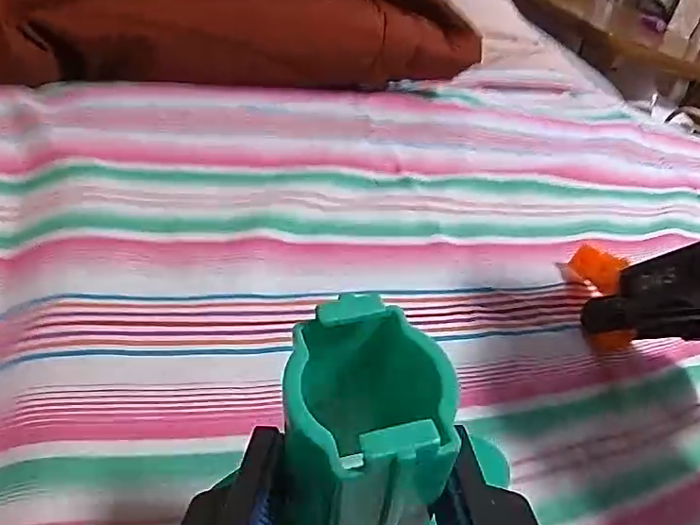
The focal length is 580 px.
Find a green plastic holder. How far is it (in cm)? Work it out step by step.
Position in the image: (367, 441)
Edges: (284, 437), (459, 446)
Span in the image = √((459 - 284)² + (446 - 437)²) = 175 px
True span ≈ 2.9 cm
Distance = focal length × true span / span in the image = 580 × 2.9 / 175 = 9.6 cm
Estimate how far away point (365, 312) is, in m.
0.108
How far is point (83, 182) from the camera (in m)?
0.278
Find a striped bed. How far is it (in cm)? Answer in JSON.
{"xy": [182, 233], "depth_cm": 27.1}
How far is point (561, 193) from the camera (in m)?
0.401
